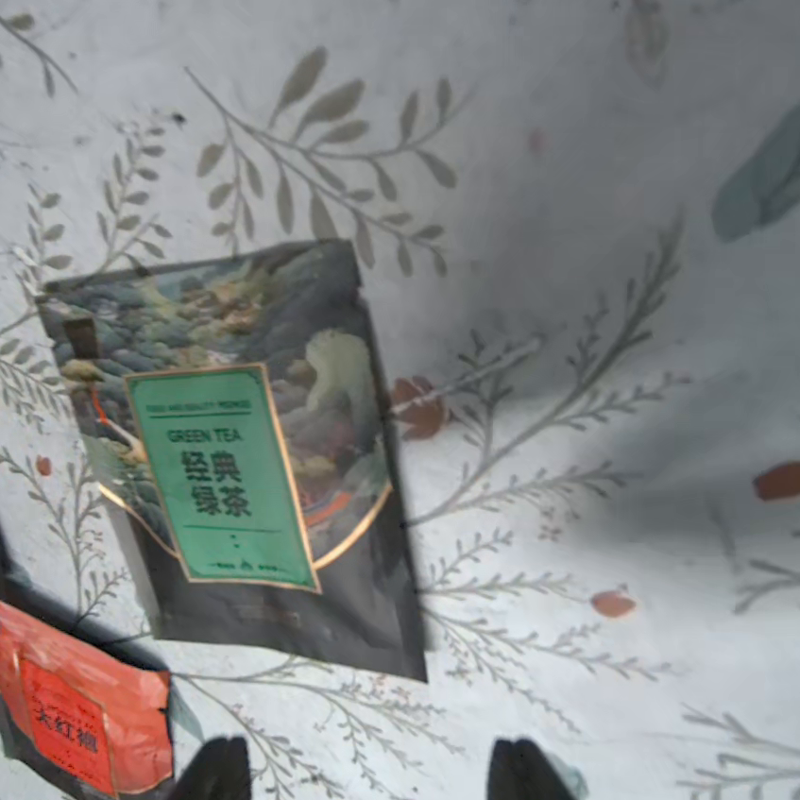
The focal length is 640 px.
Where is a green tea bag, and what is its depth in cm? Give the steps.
Location: (240, 463)
Edge pixels: (195, 265), (263, 645)
Apparent size = √((263 − 195)² + (645 − 265)²) = 386 px
Actual size ≈ 9.2 cm
Depth = focal length × actual size ÷ apparent size = 640 × 9.2 ÷ 386 = 15.3 cm
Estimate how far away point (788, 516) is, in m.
0.105
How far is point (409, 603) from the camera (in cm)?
14.3
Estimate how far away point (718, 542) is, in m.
0.111
